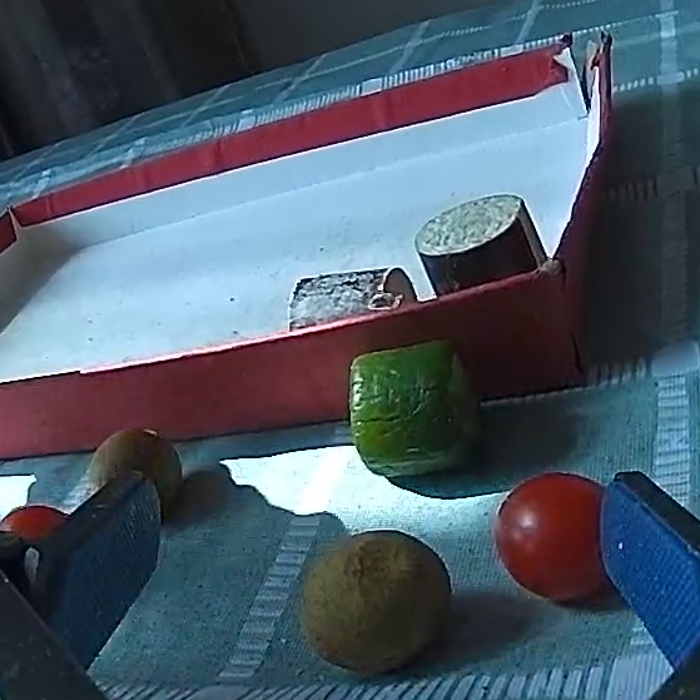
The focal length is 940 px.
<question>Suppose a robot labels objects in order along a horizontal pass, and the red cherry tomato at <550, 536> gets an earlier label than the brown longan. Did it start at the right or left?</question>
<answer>right</answer>
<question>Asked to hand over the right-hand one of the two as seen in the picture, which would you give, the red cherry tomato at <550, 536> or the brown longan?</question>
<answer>the red cherry tomato</answer>
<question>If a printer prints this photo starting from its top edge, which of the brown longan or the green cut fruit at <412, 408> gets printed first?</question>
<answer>the green cut fruit</answer>
